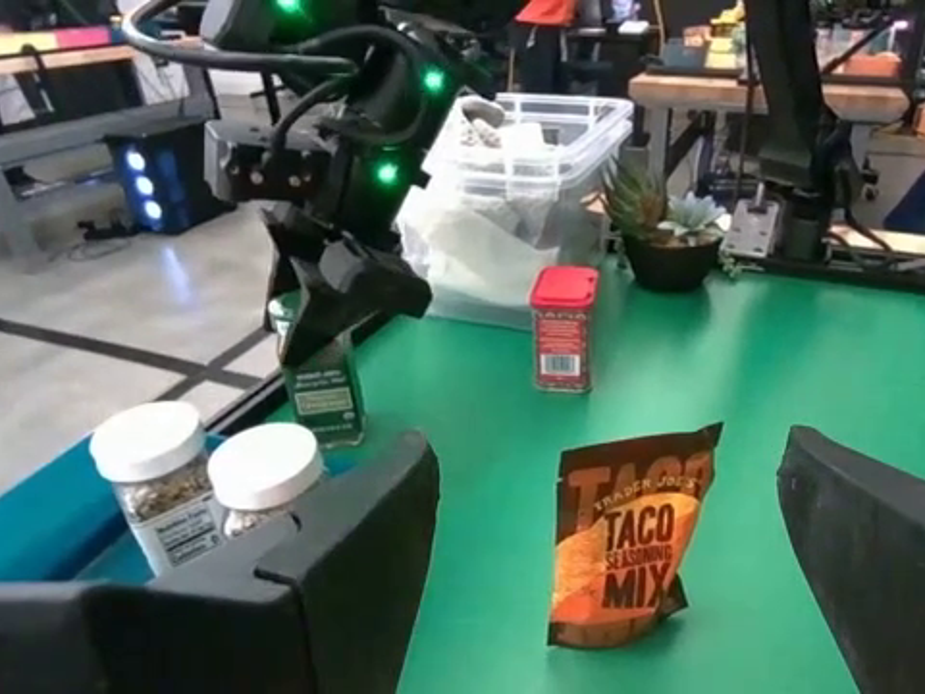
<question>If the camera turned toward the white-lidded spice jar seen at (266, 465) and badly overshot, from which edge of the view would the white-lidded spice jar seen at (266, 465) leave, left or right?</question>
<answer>right</answer>
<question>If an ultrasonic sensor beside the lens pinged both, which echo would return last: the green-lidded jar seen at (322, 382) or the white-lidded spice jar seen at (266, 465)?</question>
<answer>the green-lidded jar</answer>
